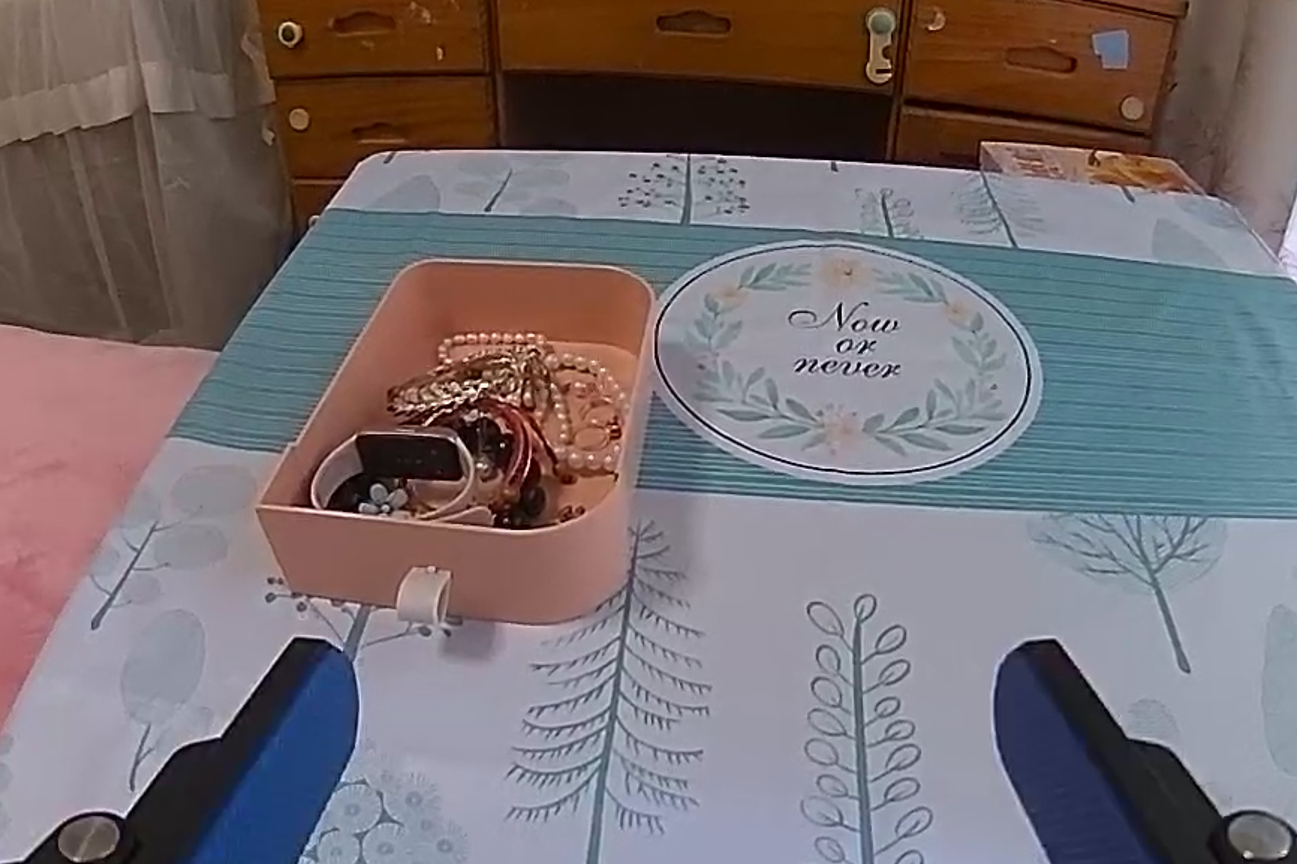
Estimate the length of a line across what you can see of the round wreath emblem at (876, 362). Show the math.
Actual span ≈ 20.5 cm
Opposite edges: (656, 362), (1038, 362)
Apparent span = 1038 - 656 = 382 px
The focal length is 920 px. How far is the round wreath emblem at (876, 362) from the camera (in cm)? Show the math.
Distance from the camera = focal length * actual span / apparent span = 920 * 20.5 / 382 = 49.4 cm
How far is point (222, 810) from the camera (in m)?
0.077
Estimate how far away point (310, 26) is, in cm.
111.5
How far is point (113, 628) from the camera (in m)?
0.321
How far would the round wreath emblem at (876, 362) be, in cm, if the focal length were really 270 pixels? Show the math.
Distance from the camera = focal length * actual span / apparent span = 270 * 20.5 / 382 = 14.5 cm
